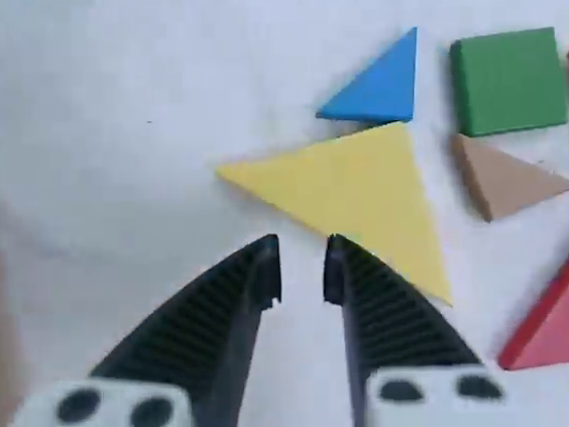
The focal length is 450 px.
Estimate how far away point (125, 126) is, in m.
0.165
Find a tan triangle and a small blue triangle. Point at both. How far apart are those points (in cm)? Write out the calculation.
Tan triangle: pixel (503, 184), depth ~ 15.8 cm
Small blue triangle: pixel (382, 84), depth ~ 15.8 cm
Difference in the image plane ~ 5.4 cm
Depth difference = 15.8 - 15.8 = 0.0 cm
Total distance = sqrt(difference in the image plane**2 + depth difference**2) = sqrt(5.4**2 + 0.0**2) = 5.4 cm
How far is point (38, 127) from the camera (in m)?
0.165
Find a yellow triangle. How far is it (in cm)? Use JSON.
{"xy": [352, 190], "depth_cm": 15.7}
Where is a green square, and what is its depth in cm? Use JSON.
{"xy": [507, 80], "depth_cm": 15.8}
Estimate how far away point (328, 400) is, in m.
0.164
